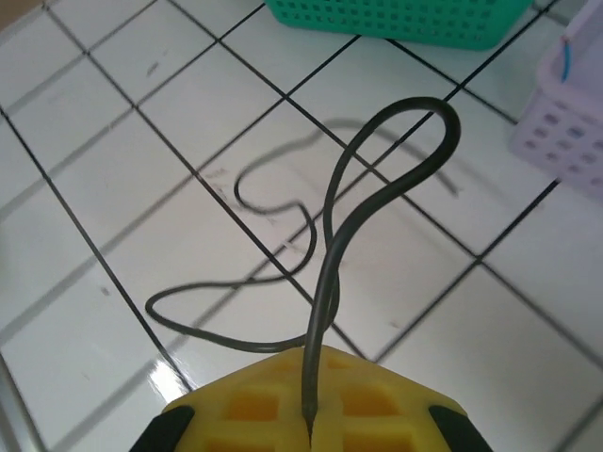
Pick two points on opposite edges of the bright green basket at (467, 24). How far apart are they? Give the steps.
Real size ~ 18.2 cm
Edges: (287, 24), (512, 24)
Size in pixels = 512 - 287 = 225 px
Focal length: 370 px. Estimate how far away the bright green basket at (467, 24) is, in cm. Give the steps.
Depth = focal length * real size / size in pixels = 370 * 18.2 / 225 = 29.9 cm
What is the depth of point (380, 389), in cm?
7.0
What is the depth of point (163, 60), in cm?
35.3
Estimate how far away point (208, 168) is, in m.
0.304
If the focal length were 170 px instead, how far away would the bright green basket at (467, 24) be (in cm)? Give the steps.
Depth = focal length * real size / size in pixels = 170 * 18.2 / 225 = 13.8 cm
